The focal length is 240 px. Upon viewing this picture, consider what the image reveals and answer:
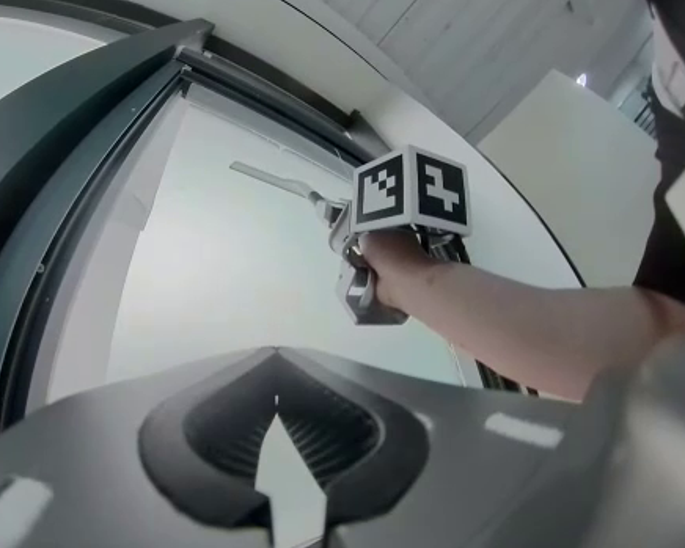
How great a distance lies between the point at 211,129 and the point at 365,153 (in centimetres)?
42.2

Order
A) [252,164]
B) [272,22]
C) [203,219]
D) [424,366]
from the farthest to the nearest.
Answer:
[272,22] > [424,366] > [252,164] > [203,219]

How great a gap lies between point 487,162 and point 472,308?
2.456ft

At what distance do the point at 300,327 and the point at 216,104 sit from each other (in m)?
0.503

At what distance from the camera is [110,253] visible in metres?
0.162

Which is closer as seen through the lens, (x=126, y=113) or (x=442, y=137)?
(x=126, y=113)

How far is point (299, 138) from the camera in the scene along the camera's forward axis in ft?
1.710

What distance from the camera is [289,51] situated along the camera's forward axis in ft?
2.633

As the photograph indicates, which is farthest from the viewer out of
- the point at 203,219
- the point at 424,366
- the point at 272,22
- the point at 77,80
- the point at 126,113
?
the point at 272,22

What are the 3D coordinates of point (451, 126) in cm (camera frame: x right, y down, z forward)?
(98.4, -118.7, 177.6)

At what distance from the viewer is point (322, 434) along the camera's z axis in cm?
8.6

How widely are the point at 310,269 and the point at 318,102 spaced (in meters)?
1.102

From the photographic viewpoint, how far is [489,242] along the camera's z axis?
688mm

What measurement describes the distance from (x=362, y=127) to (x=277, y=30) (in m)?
0.633

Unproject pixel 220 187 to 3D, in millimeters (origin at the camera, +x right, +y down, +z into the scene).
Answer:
(-187, -135, 321)

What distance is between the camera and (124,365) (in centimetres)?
14.2

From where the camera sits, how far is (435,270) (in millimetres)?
197

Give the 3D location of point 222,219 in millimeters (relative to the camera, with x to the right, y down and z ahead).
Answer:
(-166, -75, 295)

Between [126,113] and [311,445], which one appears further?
[126,113]

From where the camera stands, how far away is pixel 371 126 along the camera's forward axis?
110.8cm

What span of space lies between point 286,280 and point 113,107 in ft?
1.031

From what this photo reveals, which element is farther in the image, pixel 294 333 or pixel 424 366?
pixel 424 366

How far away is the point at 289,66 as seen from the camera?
0.865 metres
